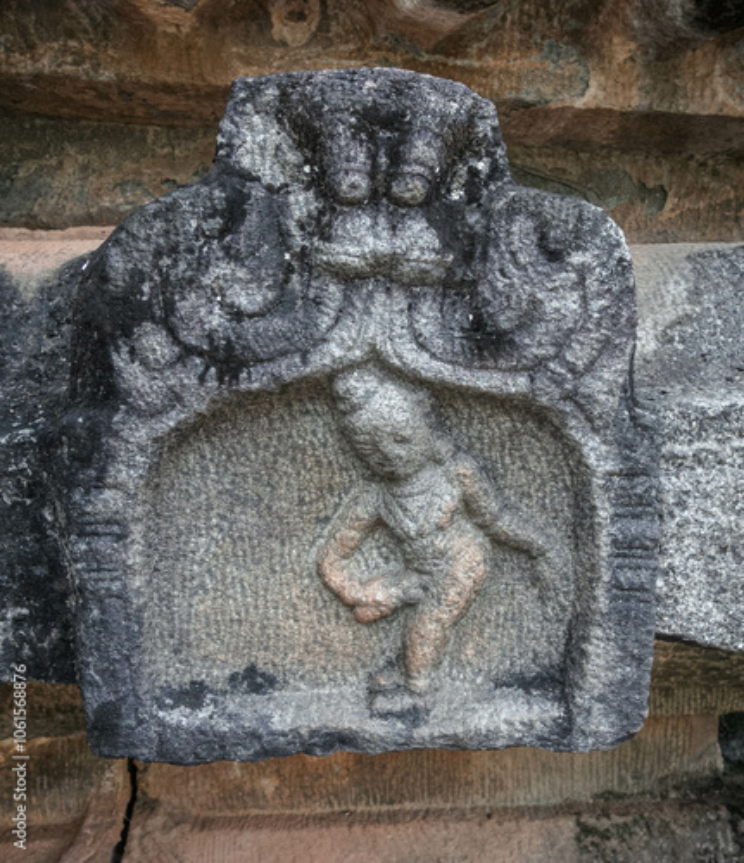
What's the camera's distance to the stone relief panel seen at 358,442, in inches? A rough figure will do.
about 33 in

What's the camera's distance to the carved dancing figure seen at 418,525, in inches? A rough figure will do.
about 34 in

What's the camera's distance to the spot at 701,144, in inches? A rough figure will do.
about 43 in

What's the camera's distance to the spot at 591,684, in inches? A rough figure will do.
about 34 in

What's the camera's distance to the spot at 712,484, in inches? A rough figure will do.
about 35 in

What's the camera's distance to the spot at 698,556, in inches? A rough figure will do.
about 35 in

